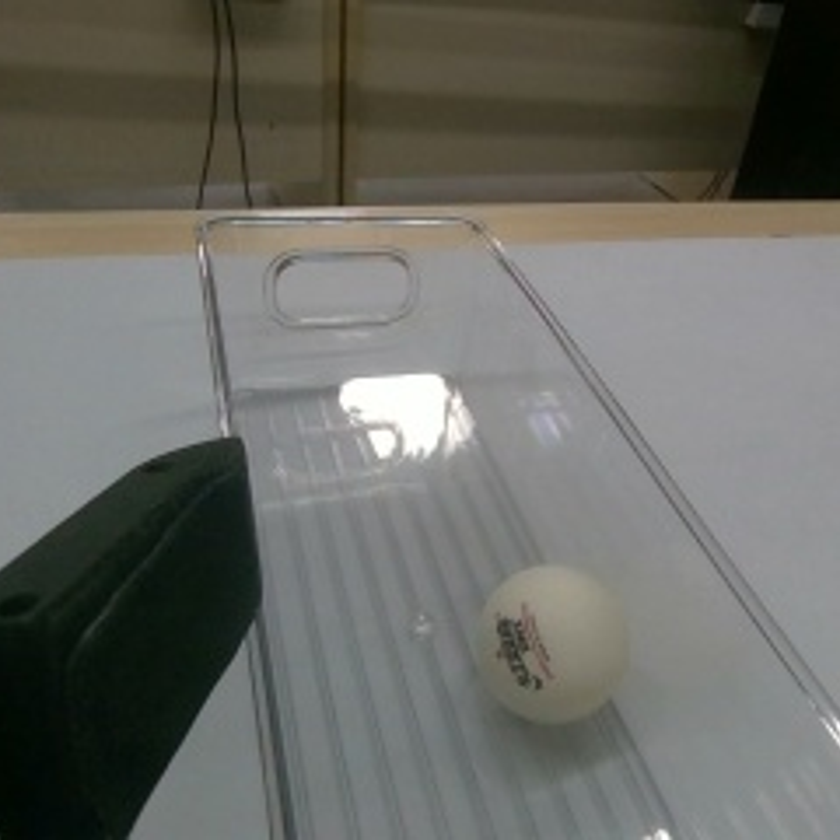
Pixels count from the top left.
Width of the ball @ (554,638) please. I need it in centimetres. -> approx. 3.8 centimeters
